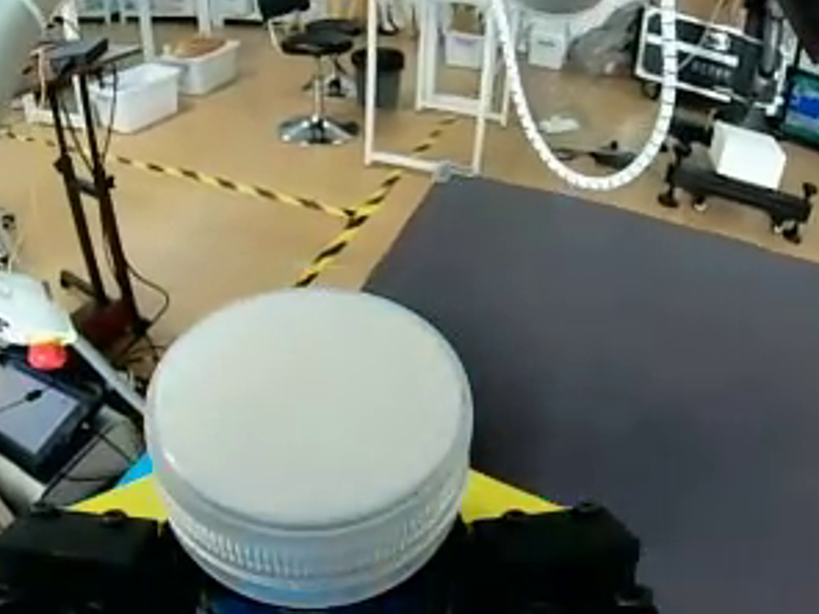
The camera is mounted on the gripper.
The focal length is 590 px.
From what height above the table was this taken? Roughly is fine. 11 inches
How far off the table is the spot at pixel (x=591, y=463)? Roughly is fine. 0 inches
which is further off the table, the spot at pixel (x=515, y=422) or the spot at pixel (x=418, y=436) the spot at pixel (x=418, y=436)
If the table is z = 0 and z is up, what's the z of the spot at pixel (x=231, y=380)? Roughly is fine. 8 inches
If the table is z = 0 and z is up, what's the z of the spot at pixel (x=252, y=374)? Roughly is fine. 8 inches
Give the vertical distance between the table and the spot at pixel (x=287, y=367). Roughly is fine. 8 inches
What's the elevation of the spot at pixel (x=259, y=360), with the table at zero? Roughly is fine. 8 inches
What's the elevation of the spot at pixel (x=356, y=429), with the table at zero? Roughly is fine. 8 inches
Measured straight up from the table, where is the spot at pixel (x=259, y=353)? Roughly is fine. 8 inches
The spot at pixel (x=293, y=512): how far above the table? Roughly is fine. 8 inches
